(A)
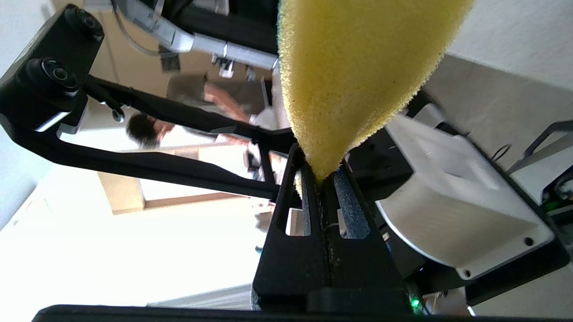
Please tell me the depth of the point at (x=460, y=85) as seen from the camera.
1578 millimeters.
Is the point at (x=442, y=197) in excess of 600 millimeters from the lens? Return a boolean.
False
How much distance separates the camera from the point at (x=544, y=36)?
338 millimeters.
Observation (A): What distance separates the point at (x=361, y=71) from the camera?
82 millimeters.
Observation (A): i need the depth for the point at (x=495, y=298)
392 millimeters.
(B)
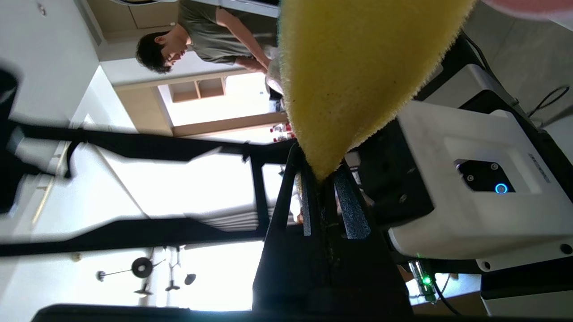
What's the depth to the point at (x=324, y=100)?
90 millimeters.
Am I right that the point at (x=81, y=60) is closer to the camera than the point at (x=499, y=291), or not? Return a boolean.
False
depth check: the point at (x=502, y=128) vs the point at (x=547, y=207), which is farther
The point at (x=502, y=128).
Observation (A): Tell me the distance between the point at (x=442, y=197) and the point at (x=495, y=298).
241 millimeters.
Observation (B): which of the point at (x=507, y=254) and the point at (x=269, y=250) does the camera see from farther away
The point at (x=507, y=254).
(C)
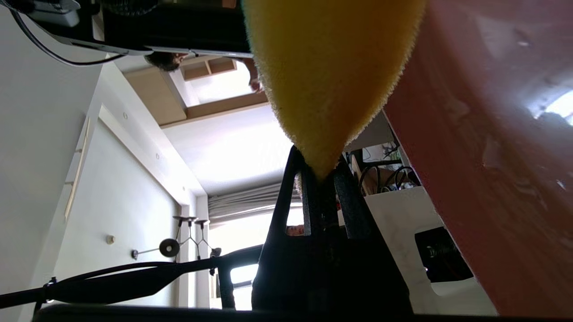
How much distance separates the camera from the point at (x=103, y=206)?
2727 millimeters.
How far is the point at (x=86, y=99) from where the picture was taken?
2417 millimeters.
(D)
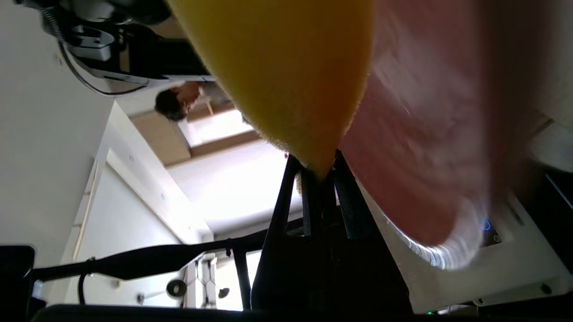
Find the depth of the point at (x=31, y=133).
1901 millimeters.
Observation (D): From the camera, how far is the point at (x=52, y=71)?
2149 millimeters.
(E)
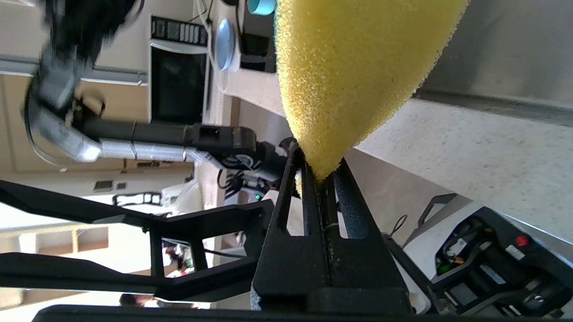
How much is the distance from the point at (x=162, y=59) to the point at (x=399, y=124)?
1316 millimeters.
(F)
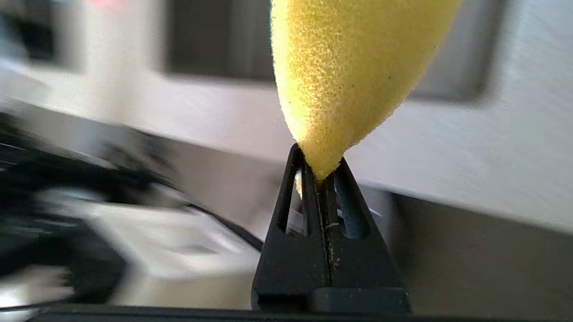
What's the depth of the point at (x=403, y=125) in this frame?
323 millimeters.
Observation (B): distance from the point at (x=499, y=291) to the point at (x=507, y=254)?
55 millimeters.
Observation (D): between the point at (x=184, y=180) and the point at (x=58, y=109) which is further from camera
The point at (x=184, y=180).
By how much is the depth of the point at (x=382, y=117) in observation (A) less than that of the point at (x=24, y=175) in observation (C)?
1729 millimeters.
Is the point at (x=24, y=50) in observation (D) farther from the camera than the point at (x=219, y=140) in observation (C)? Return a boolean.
False
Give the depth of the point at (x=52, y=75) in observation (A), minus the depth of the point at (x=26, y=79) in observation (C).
-1727 millimeters.
